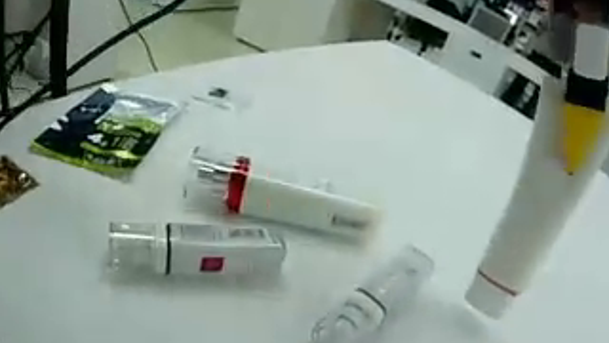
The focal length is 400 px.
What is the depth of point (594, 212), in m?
0.61
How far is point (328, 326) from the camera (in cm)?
25.0
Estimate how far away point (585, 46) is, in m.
0.16
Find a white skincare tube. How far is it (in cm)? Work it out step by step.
Position in the image: (227, 181)
Endpoints: (190, 175), (380, 215)
Apparent size = √((380 - 190)² + (215 - 175)²) = 194 px
Actual size ≈ 16.1 cm
Depth = focal length × actual size / apparent size = 400 × 16.1 / 194 = 33.2 cm
